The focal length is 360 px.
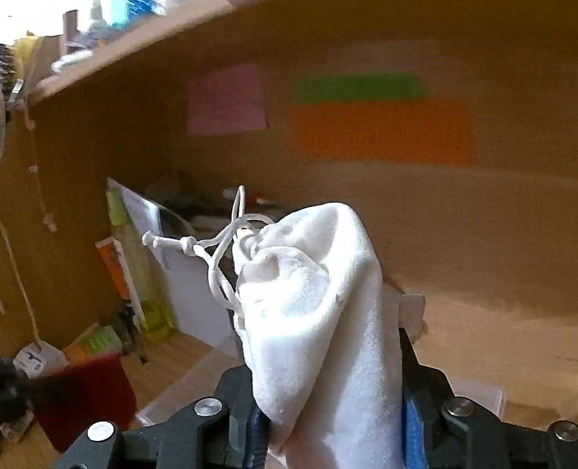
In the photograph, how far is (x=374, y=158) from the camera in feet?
1.212

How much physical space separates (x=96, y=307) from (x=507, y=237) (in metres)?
0.554

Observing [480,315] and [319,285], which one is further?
[480,315]

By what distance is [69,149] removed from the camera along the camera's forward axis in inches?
16.92

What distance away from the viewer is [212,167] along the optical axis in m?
0.512

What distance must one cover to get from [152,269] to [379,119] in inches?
13.22

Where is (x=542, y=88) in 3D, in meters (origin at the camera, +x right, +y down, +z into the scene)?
(0.218, -0.134, 0.243)

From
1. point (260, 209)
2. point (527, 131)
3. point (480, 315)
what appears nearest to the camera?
point (527, 131)

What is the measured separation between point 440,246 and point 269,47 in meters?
0.275

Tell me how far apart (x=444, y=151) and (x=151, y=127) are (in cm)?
44.4

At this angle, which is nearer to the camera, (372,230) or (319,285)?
(319,285)

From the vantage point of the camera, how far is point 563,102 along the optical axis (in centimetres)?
23.5

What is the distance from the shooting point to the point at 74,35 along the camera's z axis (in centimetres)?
28.9

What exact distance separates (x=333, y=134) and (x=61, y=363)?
441 millimetres

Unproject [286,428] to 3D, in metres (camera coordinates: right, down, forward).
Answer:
(-0.002, 0.046, 0.078)

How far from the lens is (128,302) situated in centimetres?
53.0

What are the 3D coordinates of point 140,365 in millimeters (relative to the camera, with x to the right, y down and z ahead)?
(-201, 168, 428)

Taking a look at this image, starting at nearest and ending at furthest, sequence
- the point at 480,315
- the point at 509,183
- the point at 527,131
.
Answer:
1. the point at 527,131
2. the point at 509,183
3. the point at 480,315

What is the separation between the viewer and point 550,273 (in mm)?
296

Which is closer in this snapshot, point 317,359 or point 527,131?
point 317,359

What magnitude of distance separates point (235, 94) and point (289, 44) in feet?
0.420

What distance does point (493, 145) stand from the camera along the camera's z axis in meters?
0.292

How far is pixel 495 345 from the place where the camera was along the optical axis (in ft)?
1.171
